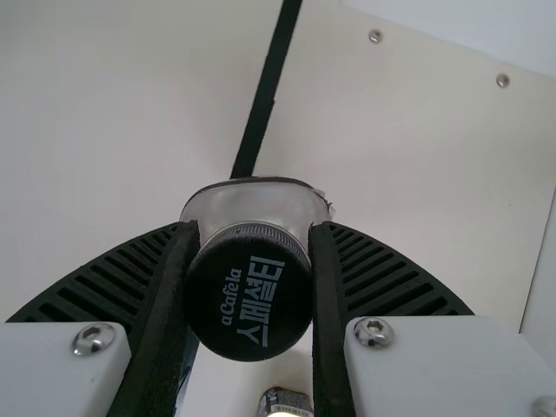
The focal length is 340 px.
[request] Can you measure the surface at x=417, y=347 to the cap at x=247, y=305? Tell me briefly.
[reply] About 5.1cm apart.
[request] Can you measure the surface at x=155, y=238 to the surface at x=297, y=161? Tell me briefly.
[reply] About 23.3cm apart.
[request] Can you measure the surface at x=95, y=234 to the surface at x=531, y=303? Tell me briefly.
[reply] About 42.7cm apart.
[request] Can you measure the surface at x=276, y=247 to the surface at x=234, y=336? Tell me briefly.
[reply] About 3.1cm apart.
